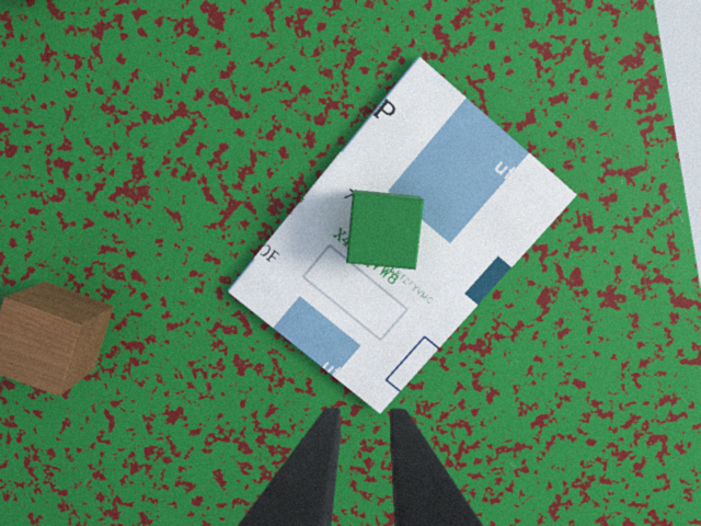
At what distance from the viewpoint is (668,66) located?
3.614 ft

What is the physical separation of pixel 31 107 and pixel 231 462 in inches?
9.90

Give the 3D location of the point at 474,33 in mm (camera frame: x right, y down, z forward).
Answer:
(71, -131, 344)

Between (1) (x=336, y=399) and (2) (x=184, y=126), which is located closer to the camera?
(2) (x=184, y=126)

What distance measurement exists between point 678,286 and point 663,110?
106mm

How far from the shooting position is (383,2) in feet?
1.125

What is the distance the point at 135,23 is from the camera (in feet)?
1.142

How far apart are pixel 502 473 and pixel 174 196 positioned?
0.271 meters

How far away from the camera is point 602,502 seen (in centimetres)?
39.1

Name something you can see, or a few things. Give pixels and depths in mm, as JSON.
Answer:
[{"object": "block", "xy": [385, 229], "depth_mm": 318}, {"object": "book", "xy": [457, 248], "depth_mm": 356}, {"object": "cube", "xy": [50, 336], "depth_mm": 335}]

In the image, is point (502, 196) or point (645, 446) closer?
point (502, 196)

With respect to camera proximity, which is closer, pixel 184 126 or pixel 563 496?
pixel 184 126

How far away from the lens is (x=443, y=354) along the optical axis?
37.7 centimetres

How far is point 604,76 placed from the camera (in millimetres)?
347

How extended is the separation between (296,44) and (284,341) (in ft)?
0.585

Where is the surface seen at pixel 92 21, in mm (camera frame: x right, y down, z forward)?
(-149, -140, 349)

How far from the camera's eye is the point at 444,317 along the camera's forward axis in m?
0.363

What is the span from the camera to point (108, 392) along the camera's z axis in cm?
38.7
